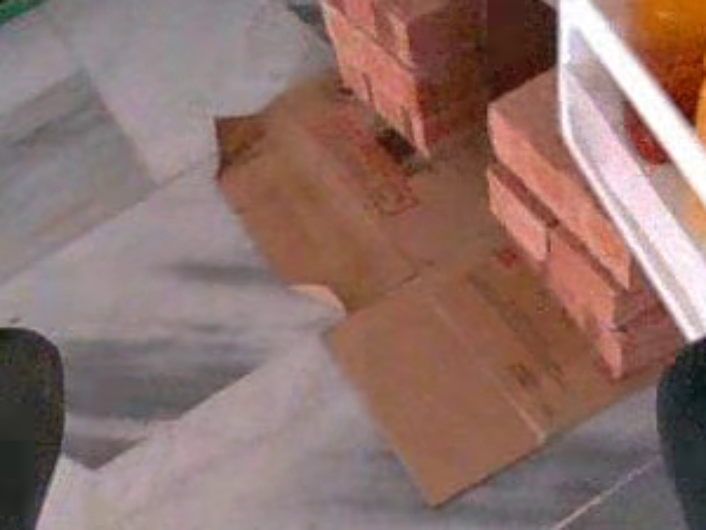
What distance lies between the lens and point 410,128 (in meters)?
1.084

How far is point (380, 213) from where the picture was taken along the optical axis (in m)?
1.051

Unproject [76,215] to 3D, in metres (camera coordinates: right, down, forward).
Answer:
(-0.342, -0.060, 1.159)

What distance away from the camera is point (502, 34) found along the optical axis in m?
1.015

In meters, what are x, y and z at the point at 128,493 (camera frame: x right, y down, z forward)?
(-0.222, 0.226, 0.913)

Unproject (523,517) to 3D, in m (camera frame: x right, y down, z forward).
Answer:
(0.149, 0.222, 0.825)

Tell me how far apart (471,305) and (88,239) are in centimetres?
47.6

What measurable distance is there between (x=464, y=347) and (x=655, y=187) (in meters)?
0.393

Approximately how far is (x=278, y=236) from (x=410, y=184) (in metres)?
0.158

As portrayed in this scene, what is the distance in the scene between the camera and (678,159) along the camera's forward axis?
0.507 metres

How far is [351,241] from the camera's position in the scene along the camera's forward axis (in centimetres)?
103.6

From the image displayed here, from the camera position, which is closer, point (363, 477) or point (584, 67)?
point (584, 67)

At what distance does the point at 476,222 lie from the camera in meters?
1.017

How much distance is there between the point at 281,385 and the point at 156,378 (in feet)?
0.457

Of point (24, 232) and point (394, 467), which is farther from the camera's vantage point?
point (24, 232)

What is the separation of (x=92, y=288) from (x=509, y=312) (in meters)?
0.475

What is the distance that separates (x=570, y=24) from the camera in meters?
0.610

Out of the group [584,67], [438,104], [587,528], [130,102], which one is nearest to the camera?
[584,67]

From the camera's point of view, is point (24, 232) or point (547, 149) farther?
point (24, 232)

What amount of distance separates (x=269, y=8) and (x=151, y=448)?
2.194 ft

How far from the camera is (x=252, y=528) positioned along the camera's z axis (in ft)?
2.842

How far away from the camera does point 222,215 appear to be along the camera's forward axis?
1109mm

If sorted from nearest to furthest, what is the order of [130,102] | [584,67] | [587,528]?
[584,67] → [587,528] → [130,102]
